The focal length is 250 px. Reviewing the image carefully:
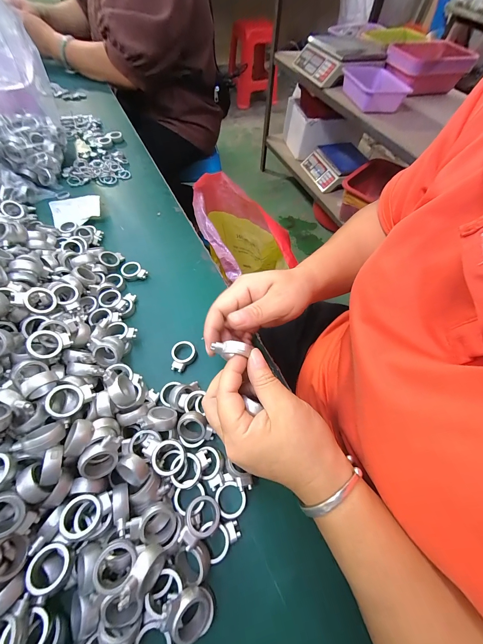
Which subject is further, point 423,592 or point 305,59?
point 305,59

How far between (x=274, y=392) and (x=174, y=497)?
12.5 cm

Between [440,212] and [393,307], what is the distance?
0.235ft

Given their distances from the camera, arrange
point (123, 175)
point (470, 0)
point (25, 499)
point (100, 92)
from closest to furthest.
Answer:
point (25, 499)
point (123, 175)
point (100, 92)
point (470, 0)

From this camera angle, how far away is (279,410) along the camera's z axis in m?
0.178

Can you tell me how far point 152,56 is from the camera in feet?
2.012

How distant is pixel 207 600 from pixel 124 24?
973mm

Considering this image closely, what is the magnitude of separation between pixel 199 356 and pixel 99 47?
811 mm

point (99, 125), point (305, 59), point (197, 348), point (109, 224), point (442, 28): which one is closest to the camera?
point (197, 348)

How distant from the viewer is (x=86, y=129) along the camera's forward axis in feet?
1.748

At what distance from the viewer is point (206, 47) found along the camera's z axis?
699mm

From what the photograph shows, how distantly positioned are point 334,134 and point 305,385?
4.899 feet

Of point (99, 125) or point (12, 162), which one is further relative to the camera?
point (99, 125)

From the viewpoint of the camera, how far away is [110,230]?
1.283 ft

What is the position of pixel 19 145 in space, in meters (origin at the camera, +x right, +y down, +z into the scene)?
(-0.349, -0.278, 0.400)

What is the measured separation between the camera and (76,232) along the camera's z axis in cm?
36.0

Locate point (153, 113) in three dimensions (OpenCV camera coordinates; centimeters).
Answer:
(-26.5, -62.5, 76.2)

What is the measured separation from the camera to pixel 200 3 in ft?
2.035

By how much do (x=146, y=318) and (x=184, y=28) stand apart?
0.777 meters

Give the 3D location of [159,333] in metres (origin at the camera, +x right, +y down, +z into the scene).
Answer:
(-0.098, 0.013, 0.304)

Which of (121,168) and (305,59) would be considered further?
(305,59)

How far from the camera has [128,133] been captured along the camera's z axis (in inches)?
20.88

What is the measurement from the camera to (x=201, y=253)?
365mm
